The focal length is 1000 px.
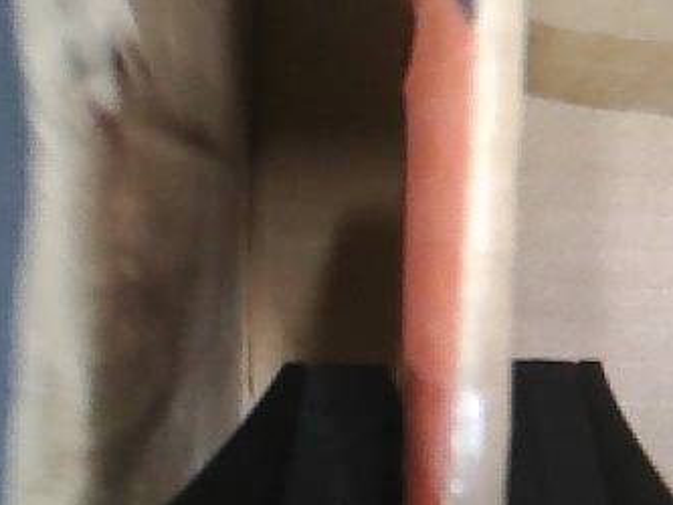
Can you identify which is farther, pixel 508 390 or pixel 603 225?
pixel 603 225

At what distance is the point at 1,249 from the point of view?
28.1 centimetres

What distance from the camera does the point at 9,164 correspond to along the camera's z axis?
279mm

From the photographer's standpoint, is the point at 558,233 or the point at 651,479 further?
the point at 558,233

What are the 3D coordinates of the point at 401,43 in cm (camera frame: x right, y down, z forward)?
(1.7, -5.7, 26.7)

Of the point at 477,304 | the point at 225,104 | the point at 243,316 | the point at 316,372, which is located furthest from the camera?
the point at 243,316

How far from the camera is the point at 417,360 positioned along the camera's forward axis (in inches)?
3.51

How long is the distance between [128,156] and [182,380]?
0.048 m

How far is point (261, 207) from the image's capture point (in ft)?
0.868

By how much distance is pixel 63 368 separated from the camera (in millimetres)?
89

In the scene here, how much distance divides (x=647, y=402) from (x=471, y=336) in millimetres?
207

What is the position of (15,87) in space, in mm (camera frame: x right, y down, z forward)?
(-87, -45, 280)

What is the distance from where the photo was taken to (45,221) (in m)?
0.087

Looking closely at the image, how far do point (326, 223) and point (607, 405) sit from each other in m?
0.175

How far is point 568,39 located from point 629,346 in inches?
4.71

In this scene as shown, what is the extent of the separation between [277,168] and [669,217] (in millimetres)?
107

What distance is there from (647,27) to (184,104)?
79 millimetres

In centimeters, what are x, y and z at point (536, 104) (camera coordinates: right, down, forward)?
(5.3, -3.9, 25.7)

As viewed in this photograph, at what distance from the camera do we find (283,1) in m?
0.268

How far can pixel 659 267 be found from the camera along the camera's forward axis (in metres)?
0.266

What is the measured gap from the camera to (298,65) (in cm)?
26.7

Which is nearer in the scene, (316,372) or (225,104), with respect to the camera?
(316,372)

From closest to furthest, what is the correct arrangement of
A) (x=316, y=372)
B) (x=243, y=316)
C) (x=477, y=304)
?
1. (x=477, y=304)
2. (x=316, y=372)
3. (x=243, y=316)
